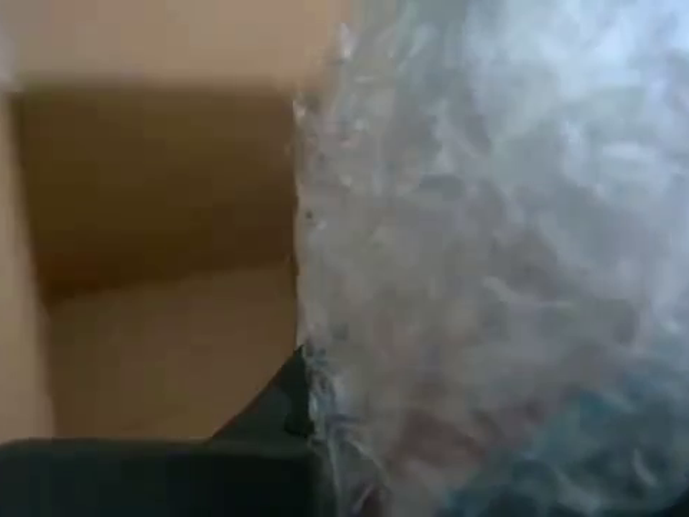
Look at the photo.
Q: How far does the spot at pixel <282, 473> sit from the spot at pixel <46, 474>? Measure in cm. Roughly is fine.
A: It's about 2 cm.
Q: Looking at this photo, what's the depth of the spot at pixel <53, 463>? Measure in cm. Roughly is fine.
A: About 3 cm.
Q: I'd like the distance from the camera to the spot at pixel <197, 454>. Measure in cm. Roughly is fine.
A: Roughly 3 cm.
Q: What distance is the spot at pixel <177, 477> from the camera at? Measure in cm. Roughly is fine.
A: About 3 cm from the camera.
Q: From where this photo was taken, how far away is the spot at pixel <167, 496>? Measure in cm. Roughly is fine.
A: Close to 3 cm.
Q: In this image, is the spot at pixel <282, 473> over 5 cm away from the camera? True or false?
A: False
